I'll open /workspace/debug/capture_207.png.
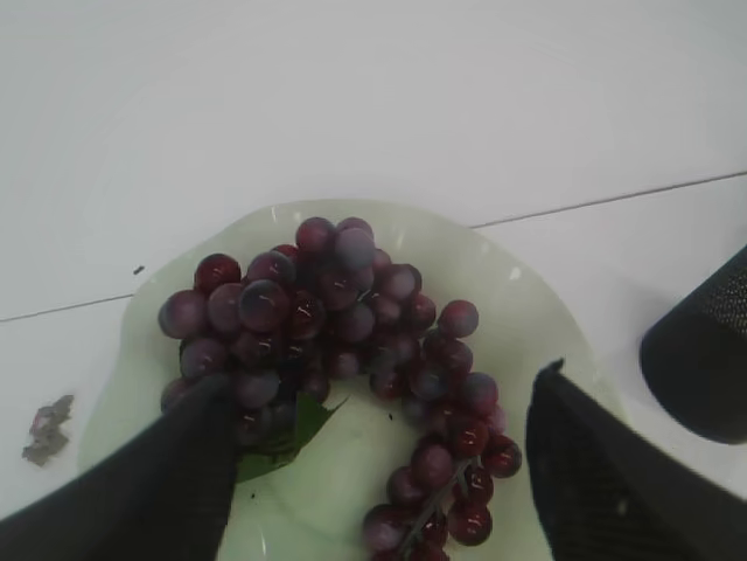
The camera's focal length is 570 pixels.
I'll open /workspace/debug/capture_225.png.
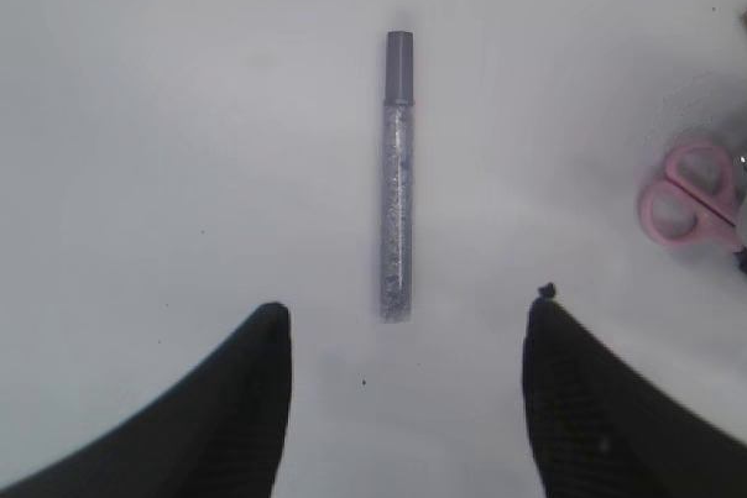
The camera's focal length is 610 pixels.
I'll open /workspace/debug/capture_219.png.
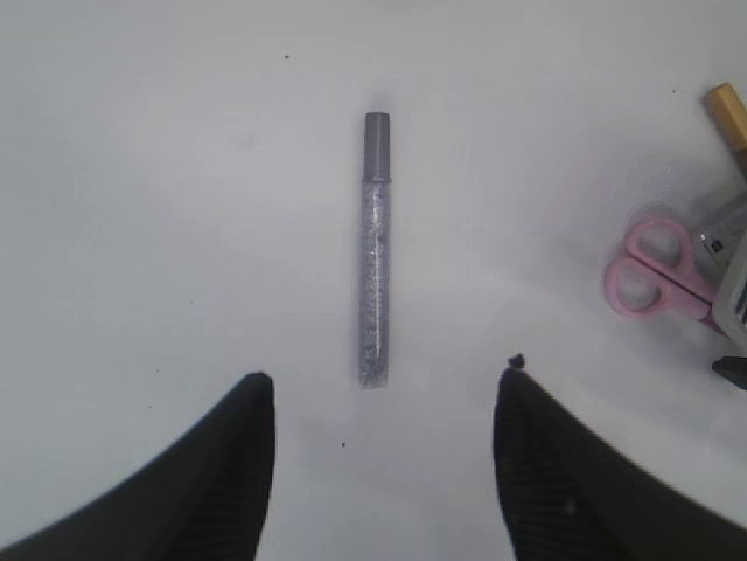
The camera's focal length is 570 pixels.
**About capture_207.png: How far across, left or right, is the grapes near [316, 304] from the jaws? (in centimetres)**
Approximately 2.5 cm to the left.

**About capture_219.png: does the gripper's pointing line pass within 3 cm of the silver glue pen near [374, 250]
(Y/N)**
Y.

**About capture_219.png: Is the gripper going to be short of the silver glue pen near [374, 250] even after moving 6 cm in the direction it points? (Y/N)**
Y.

